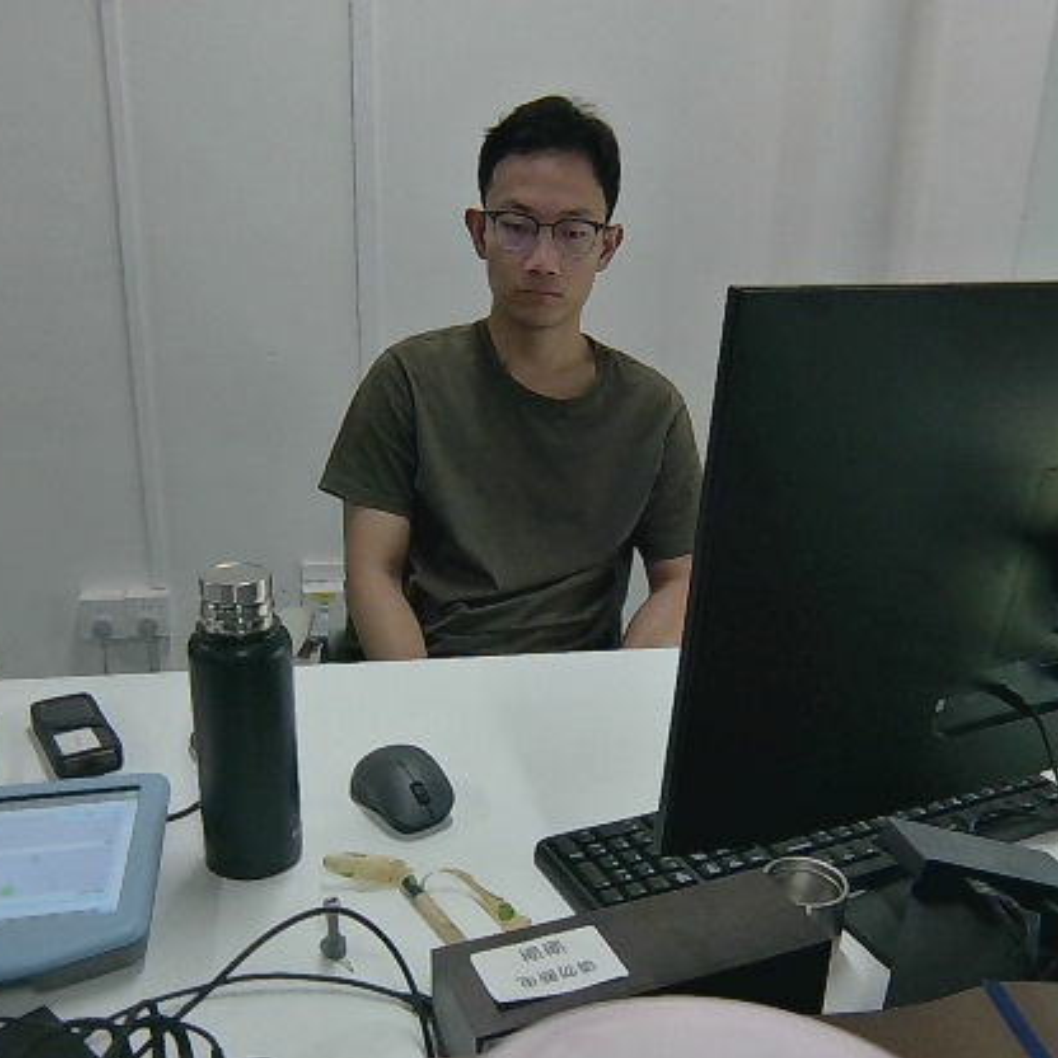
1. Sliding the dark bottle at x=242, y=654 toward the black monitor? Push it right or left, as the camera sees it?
right
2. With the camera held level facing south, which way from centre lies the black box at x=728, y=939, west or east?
west
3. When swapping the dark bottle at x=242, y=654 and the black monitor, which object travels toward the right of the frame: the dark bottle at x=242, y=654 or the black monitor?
the dark bottle
